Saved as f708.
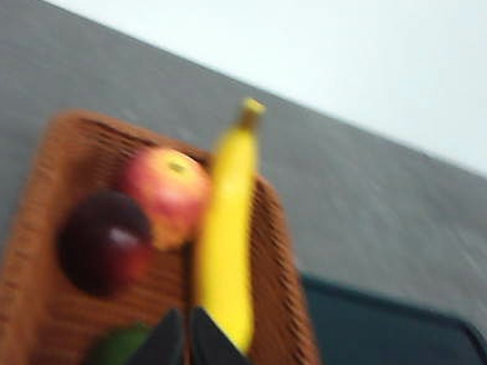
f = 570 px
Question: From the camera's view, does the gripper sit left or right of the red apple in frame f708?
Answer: right

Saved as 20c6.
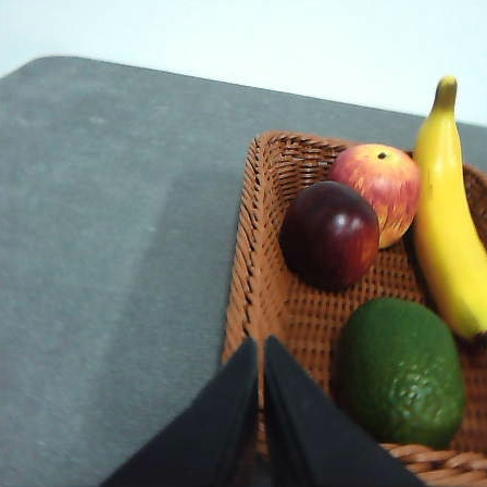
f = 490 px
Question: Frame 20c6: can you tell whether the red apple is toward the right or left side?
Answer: right

